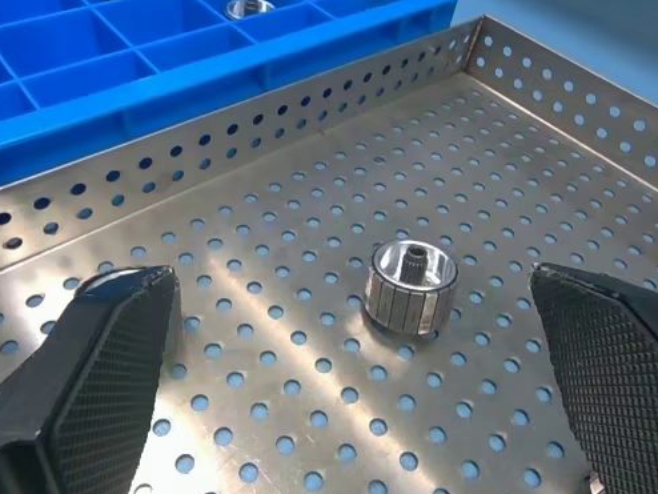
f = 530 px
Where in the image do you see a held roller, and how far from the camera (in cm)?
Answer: held roller not visible
